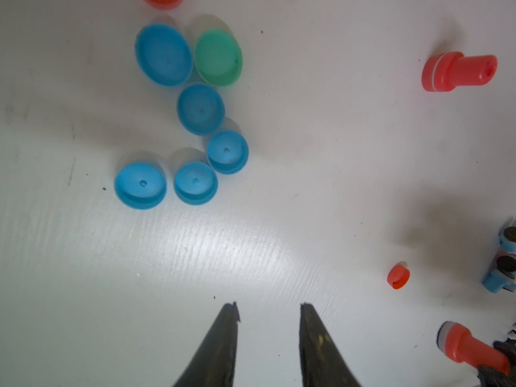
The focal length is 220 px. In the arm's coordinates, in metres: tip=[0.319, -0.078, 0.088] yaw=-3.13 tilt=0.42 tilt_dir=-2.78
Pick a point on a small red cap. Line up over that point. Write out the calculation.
Small red cap: pixel (399, 273)
Where the gripper would land: (229, 233)
Offset right in the picture: about 0.189 m
Offset up in the picture: about -0.084 m
Picture right, in the arm's axes = (cos(yaw), sin(yaw)) = (cos(-3.13), sin(-3.13)) = (-1.000, -0.012)
Picture up, in the arm's axes = (-sin(yaw), cos(yaw)) = (0.012, -1.000)
Move = offset right * picture right + offset up * picture up = 0.189 * (-1.000, -0.012) + (-0.084) * (0.012, -1.000) = (-0.190, 0.082) m
Goal = tip + move = (0.319, -0.078) + (-0.190, 0.082) = (0.129, 0.004) m
Length of the move = sqrt((-0.190)^2 + 0.082^2) = 0.207 m
Lined up before the move (within 0.02 m)? 0.207 >= 0.02, so no
